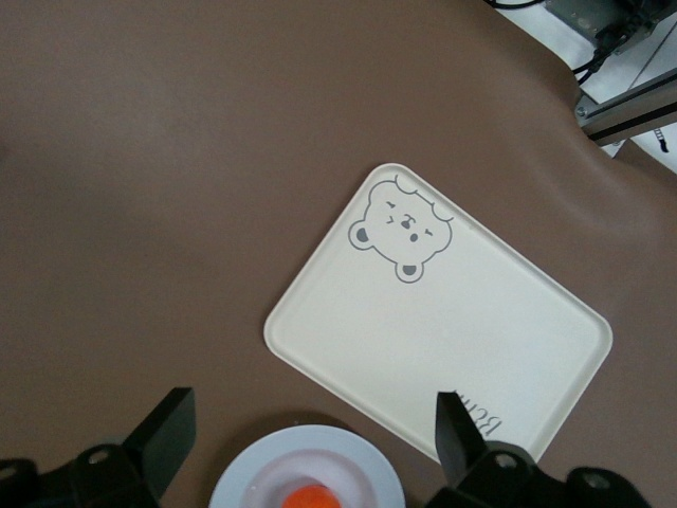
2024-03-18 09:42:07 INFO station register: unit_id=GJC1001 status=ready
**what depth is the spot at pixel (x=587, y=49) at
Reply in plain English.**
Relative to the camera, the spot at pixel (x=587, y=49) sits at a depth of 519 mm.

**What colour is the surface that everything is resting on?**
Brown

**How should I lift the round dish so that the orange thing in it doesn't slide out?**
Hold the rim and keep it level

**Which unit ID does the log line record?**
GJC1001

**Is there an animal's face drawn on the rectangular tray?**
Yes, a bear-like face is drawn near one corner.

